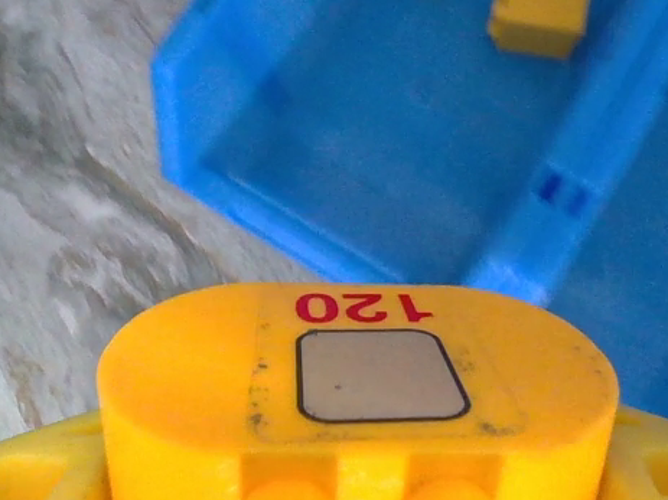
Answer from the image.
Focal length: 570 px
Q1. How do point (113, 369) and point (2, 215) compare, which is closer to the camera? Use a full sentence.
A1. Of point (2, 215) and point (113, 369), the one nearer the lens is point (113, 369).

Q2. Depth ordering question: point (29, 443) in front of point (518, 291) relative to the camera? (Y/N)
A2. Y

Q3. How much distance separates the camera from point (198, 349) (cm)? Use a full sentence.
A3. Measured from the camera, point (198, 349) is 7.3 cm away.

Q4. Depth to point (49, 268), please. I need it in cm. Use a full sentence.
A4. The camera is separated from point (49, 268) by 32.2 cm.

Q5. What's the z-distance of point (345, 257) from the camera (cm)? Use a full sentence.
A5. Seen from the camera, point (345, 257) lies at a depth of 24.6 cm.

